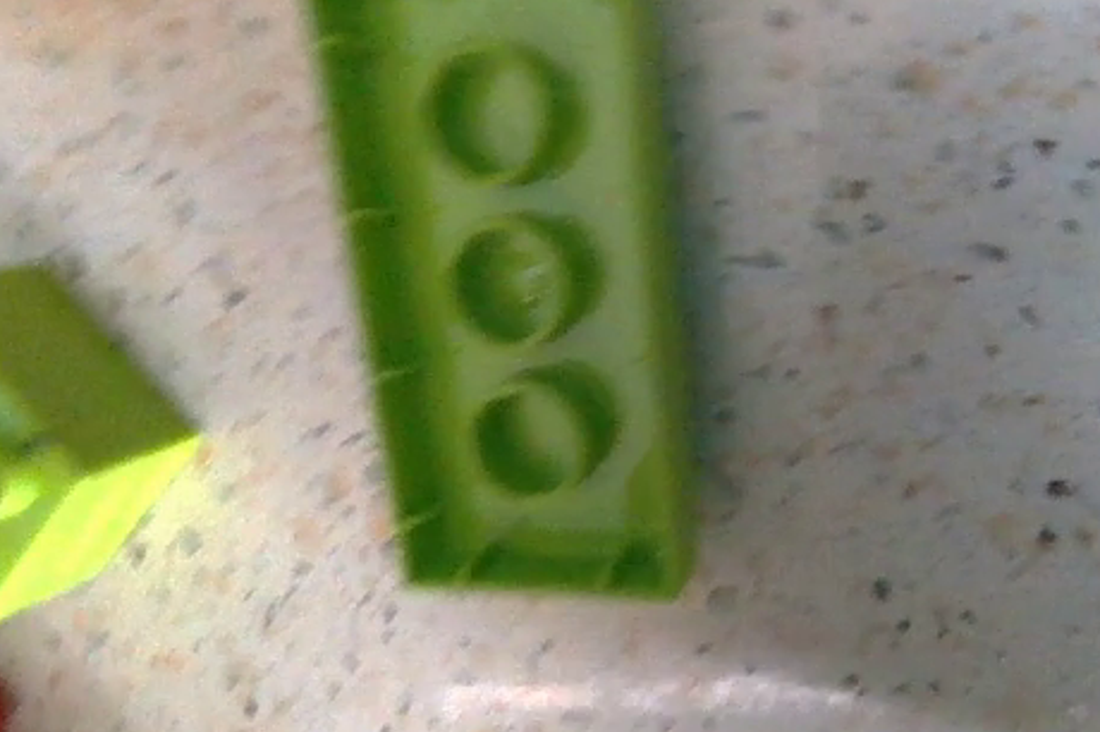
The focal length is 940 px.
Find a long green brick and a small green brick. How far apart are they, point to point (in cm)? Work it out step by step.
Long green brick: at (515, 259), depth ≈ 9.4 cm
Small green brick: at (17, 441), depth ≈ 10.5 cm
Offset across the image ≈ 6.1 cm
Depth offset = 10.5 − 9.4 = 1.1 cm
Total distance = √(offset across the image² + depth offset²) = √(6.1² + 1.1²) = 6.2 cm
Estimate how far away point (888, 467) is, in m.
0.098
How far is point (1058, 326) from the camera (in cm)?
8.9
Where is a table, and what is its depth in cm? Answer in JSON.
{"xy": [1046, 343], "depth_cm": 9.0}
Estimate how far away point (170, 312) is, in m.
0.118
